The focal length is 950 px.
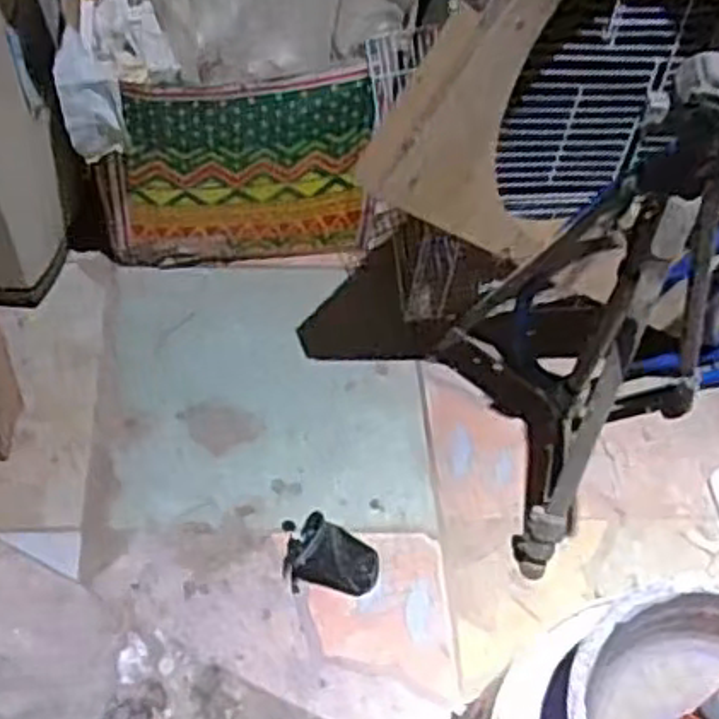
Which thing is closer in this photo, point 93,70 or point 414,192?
point 414,192

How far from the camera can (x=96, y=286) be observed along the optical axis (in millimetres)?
1202

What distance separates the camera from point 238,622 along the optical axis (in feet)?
3.229

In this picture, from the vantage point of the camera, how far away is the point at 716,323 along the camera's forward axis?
4.004ft

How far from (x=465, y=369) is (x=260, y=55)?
0.439 m

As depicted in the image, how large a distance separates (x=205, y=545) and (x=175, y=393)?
0.205 metres

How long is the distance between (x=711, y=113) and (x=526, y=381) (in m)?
0.435

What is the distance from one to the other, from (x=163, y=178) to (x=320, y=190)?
7.62 inches

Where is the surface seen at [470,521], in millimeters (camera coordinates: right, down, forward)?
(127, 186, 1087)

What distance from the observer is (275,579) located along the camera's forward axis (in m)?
1.017

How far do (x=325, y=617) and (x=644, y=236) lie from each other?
493mm

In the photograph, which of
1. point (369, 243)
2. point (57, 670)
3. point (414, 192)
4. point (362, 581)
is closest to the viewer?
point (57, 670)

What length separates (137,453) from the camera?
1.088m

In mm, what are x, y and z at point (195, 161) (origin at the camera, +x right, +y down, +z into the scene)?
(-189, -227, 1102)

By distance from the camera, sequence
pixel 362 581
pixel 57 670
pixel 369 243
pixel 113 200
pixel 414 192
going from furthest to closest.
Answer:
1. pixel 369 243
2. pixel 113 200
3. pixel 362 581
4. pixel 414 192
5. pixel 57 670

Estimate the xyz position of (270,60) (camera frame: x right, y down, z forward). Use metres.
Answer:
(-0.100, -0.329, 1.075)

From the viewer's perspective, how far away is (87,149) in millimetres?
1054

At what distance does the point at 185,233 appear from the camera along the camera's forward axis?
3.924 ft

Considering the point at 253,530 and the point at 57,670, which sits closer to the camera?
the point at 57,670

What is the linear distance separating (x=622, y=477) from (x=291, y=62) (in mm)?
613

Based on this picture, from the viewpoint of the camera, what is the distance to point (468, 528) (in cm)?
108.2

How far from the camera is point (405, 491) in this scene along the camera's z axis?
1.099 m

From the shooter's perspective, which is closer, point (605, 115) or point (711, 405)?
point (605, 115)
